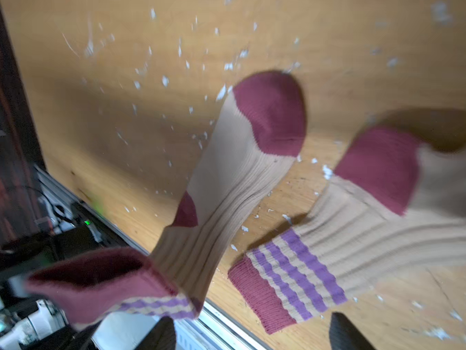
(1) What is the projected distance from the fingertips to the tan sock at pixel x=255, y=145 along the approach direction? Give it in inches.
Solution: 4.3
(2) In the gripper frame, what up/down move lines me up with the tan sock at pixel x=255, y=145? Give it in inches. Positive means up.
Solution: 1.6
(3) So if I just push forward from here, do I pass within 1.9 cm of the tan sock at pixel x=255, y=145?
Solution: no
